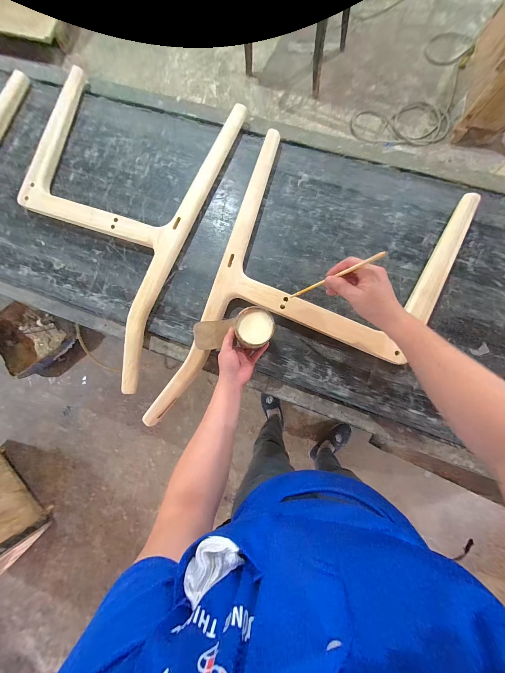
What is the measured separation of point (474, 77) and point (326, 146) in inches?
49.53

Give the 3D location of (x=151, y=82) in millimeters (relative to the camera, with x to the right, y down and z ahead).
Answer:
(-604, -1520, 1445)

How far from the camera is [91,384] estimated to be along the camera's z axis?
1.34 m

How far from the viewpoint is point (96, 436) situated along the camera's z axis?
4.390 ft

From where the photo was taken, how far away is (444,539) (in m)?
1.06

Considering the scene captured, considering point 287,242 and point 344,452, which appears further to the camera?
point 344,452

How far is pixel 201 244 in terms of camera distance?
0.62 meters

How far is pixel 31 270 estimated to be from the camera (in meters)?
0.66

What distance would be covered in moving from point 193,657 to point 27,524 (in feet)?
4.88

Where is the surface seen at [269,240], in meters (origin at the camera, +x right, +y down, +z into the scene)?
(0.043, -0.241, 0.604)

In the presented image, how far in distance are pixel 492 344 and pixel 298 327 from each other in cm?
43.2

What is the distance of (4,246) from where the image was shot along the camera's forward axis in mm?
674

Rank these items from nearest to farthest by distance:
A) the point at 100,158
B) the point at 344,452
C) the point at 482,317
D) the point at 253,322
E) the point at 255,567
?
the point at 255,567 → the point at 253,322 → the point at 482,317 → the point at 100,158 → the point at 344,452

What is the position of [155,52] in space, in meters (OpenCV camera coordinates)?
(-0.598, -1.746, 1.483)

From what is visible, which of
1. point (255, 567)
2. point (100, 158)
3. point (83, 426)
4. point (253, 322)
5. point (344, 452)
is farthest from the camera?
point (83, 426)

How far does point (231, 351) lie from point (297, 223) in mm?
368

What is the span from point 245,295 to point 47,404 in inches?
57.16

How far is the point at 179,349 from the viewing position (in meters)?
0.61

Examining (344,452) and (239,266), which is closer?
(239,266)

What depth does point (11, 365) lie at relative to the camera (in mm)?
1282

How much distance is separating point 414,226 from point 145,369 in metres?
1.27

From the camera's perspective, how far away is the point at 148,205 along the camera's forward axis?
650 millimetres

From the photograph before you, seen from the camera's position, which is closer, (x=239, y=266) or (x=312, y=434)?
(x=239, y=266)
